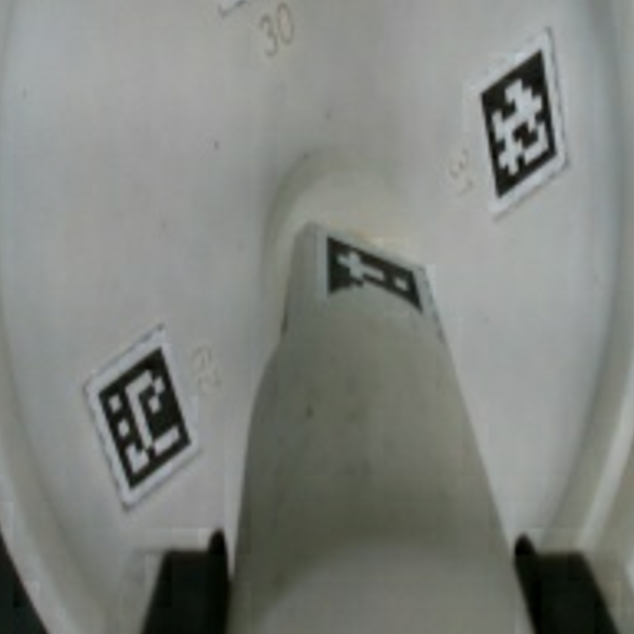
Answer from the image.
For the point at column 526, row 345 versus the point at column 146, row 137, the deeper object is the point at column 526, row 345.
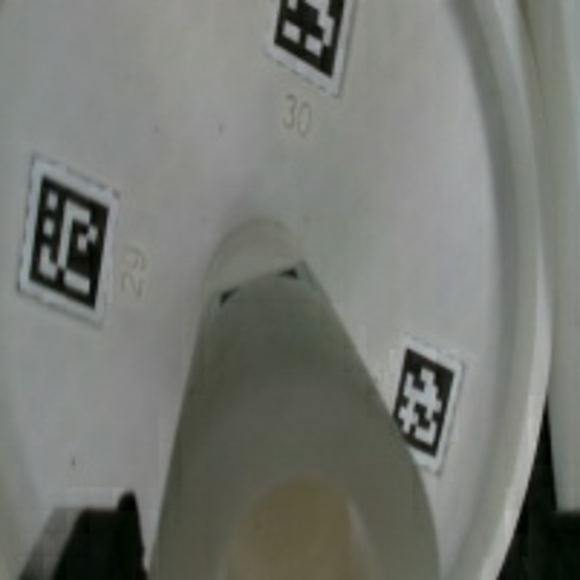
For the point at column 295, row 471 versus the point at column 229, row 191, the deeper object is the point at column 229, row 191.
